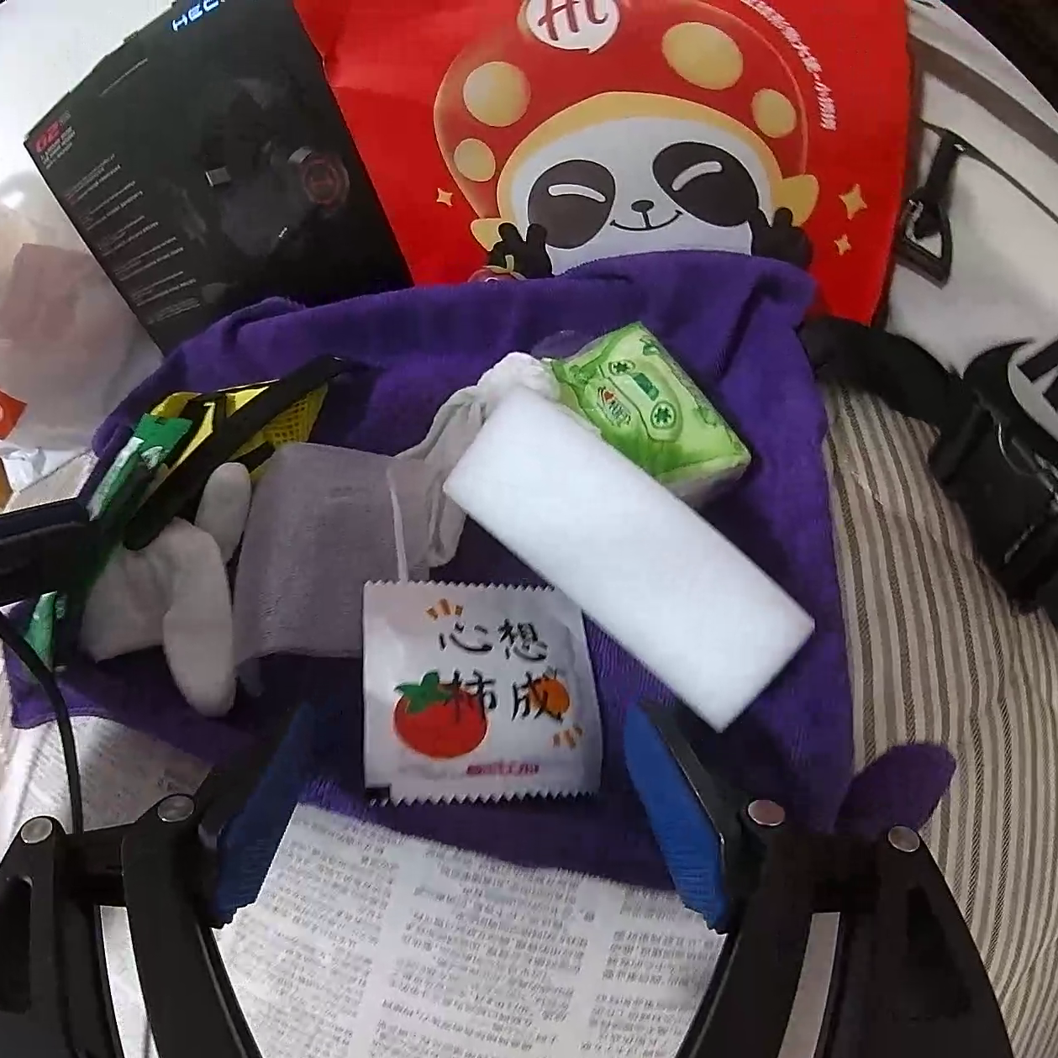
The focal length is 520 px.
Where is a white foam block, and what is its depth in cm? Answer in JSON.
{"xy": [546, 487], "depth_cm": 10.6}
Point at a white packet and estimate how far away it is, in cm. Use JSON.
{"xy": [476, 676], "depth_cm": 12.9}
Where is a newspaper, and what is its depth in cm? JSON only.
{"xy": [387, 961], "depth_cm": 11.7}
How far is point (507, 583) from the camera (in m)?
0.163
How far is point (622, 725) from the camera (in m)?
0.132
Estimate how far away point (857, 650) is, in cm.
12.8
